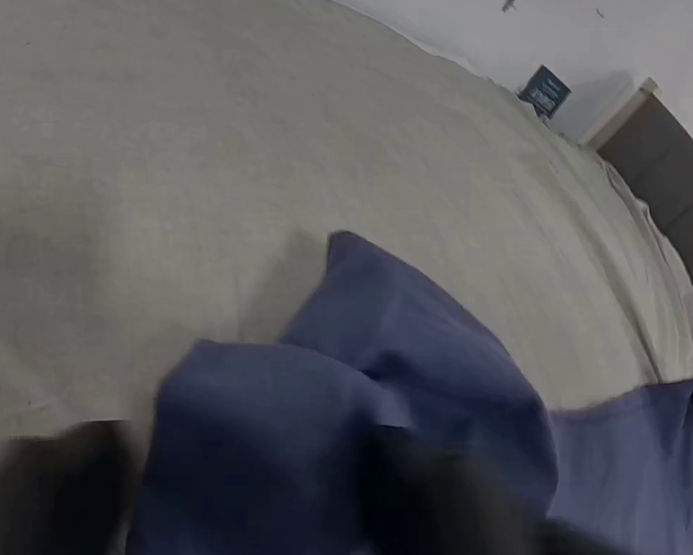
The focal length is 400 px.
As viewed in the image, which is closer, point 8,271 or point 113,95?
point 8,271

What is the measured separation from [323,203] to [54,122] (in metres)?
0.138

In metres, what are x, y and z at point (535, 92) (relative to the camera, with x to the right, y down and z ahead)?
(0.517, -0.461, 0.931)

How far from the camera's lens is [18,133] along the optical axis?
122 mm

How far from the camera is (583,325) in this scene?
0.333 metres

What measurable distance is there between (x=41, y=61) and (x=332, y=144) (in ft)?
0.590

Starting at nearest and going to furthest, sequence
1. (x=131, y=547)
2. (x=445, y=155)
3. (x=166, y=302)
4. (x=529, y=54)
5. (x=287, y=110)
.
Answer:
1. (x=131, y=547)
2. (x=166, y=302)
3. (x=287, y=110)
4. (x=445, y=155)
5. (x=529, y=54)

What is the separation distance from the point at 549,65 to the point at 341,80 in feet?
2.770

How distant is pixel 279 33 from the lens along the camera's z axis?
0.316m

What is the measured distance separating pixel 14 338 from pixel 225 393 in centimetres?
6.8

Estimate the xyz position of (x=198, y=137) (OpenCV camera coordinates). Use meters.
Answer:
(-0.071, -0.070, 0.181)

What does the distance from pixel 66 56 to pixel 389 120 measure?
9.64 inches

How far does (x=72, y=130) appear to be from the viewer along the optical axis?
140 millimetres

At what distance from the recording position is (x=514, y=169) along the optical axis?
0.445 m

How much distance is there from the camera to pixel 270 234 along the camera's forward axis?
0.174m

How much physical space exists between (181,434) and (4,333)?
0.063m

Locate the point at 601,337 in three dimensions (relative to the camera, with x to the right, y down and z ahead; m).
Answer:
(0.253, 0.059, 0.352)

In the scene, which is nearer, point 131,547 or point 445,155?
point 131,547

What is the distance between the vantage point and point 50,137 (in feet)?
0.431

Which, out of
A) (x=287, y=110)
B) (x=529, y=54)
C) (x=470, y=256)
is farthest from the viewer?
(x=529, y=54)

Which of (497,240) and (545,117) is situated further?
(545,117)

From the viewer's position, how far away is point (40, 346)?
0.095m

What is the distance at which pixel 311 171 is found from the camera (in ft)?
0.712
